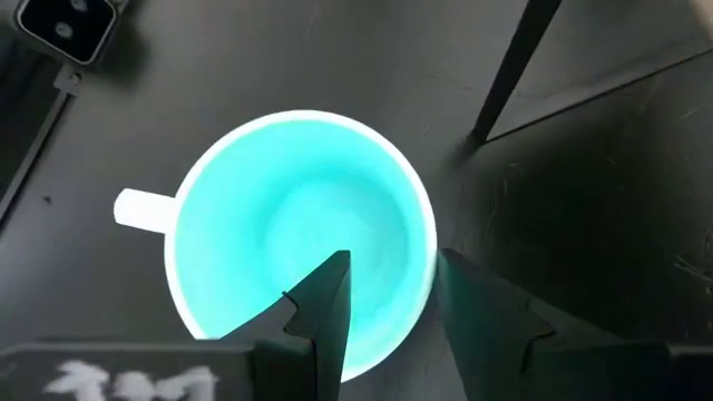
**Question:** How far is the spot at pixel <142, 82> from me, looking through this camera?
**Answer:** approx. 22.2 centimetres

**Question:** What's the distance between the spot at pixel <224, 371> and the spot at pixel <501, 179>?
**Answer:** approx. 18.8 centimetres

**Question:** Please tell me the depth of the spot at pixel <675, 368> as seen from the camera.
**Answer:** approx. 3.5 centimetres

**Question:** Is it more than 26 centimetres from the camera to the spot at pixel <510, 255>?
**Answer:** no

**Question:** What's the range from the camera to the spot at pixel <501, 179>?
**Answer:** approx. 19.7 centimetres

**Question:** How far is the spot at pixel <181, 17> from where the picture was taken?
**Answer:** approx. 22.6 centimetres

